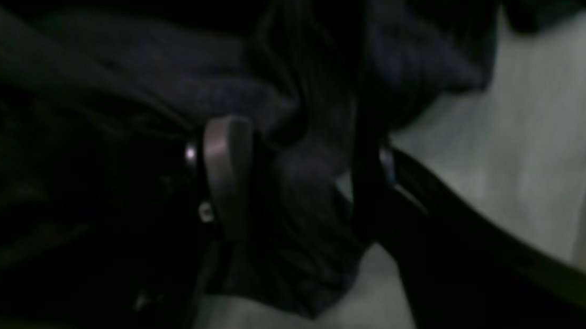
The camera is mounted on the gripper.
depth from camera for the spot at column 524, row 230
128mm
what's the real distance the spot at column 142, row 94 to the spot at column 544, row 171
178mm
The spot at column 562, row 151 is how far from the camera?
127mm
What distance separates the spot at column 503, row 198 from the camera?
128mm
How far off is the spot at column 494, row 101 from whoever took this picture?
129mm
What distance is the spot at column 142, row 94 from the camera at?
119mm
Guess how far the spot at column 253, row 53 is from the lens.
115mm
Depth to the spot at column 544, row 171, please.
128mm
